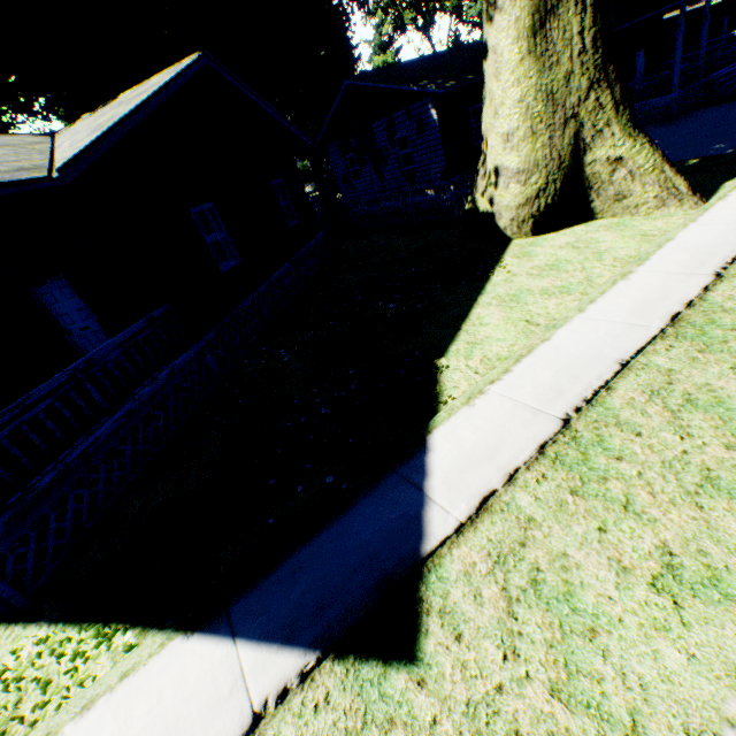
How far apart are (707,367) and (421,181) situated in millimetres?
17469

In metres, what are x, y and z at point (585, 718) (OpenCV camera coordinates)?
(1.33, 2.13, 2.24)

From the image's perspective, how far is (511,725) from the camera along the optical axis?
2.31 metres

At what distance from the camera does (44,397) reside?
868 cm

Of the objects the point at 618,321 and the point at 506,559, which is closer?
the point at 506,559

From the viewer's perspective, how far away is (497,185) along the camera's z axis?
1023cm

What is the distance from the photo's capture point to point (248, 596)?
365cm

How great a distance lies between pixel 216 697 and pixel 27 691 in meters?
2.30

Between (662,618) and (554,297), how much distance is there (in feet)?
18.2

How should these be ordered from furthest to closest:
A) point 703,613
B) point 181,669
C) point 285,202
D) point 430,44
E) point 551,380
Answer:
point 430,44 > point 285,202 > point 551,380 > point 181,669 > point 703,613

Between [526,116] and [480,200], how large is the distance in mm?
2529

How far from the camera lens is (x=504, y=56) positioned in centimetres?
870

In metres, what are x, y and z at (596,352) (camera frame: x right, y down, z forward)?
(3.14, -0.21, 5.06)

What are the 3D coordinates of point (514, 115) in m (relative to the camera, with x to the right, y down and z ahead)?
(3.62, -6.24, 9.09)

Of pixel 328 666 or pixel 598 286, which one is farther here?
pixel 598 286

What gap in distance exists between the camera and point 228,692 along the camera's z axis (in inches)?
118

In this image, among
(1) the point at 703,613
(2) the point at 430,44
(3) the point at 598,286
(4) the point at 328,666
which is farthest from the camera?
(2) the point at 430,44

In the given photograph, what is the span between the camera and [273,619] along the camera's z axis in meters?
3.38

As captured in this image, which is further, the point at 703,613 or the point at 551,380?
the point at 551,380

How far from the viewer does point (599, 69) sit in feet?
27.0

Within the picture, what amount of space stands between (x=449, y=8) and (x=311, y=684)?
68.0 meters

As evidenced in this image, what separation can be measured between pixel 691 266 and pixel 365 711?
7.65 meters

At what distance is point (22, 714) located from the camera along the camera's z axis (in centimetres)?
345
